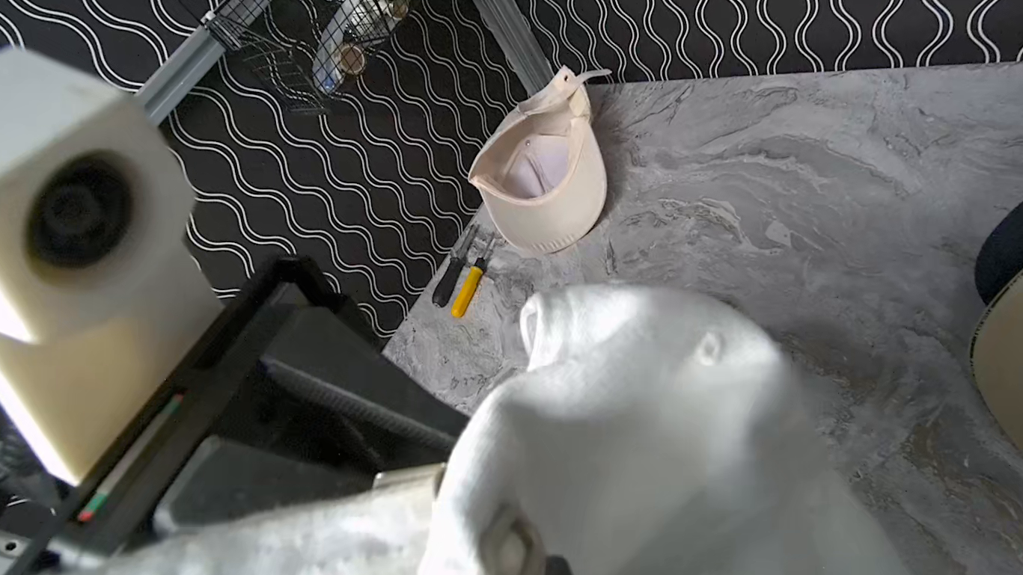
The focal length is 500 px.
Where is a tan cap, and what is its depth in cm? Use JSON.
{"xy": [536, 173], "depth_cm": 77.2}
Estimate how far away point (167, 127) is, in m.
0.561
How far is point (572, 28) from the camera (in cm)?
79.8
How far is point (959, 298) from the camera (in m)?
0.399
